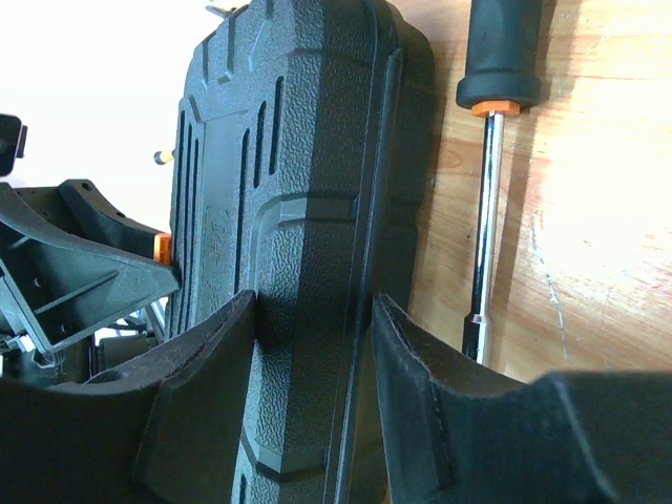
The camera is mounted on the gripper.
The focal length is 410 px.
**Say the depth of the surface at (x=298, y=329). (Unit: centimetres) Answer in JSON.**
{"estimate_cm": 12.9}

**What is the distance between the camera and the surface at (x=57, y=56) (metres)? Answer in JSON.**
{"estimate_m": 0.583}

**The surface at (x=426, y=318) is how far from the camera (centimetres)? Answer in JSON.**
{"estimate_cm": 16.7}

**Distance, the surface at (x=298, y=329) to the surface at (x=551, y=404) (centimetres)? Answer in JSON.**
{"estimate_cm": 9.8}

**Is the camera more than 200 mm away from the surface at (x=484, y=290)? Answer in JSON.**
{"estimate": false}

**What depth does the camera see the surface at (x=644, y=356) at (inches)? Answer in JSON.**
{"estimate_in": 4.2}

